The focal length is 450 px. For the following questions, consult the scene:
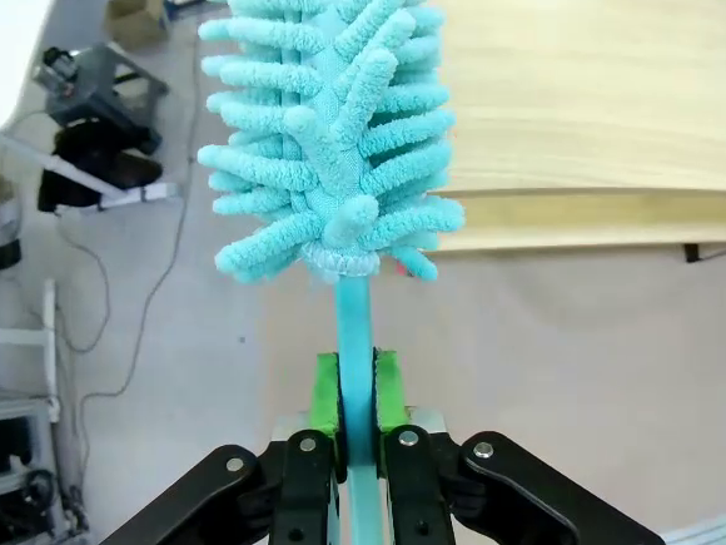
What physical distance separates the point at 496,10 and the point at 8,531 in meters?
1.960

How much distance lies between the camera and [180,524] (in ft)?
0.256

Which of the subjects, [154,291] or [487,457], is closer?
[487,457]

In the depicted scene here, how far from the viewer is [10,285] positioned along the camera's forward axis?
5.408ft

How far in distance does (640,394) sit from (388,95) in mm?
582

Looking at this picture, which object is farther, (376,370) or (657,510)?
(657,510)

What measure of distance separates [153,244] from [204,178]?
31.1 cm

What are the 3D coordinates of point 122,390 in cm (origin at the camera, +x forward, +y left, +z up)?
(150.5, 90.3, -44.2)

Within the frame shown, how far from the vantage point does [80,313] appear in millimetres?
1571

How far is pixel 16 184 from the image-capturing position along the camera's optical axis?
171.5 cm

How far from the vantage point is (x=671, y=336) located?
1.689 ft

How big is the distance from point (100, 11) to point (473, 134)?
7.655ft

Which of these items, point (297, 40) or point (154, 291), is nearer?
point (297, 40)

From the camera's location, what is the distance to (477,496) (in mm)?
96

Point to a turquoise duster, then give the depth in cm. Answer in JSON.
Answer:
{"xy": [331, 127], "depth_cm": 9.7}

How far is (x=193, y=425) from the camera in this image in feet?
4.762

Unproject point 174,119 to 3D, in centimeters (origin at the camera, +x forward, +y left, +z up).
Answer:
(161.9, 74.0, 60.1)

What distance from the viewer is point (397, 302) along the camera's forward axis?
0.566 m
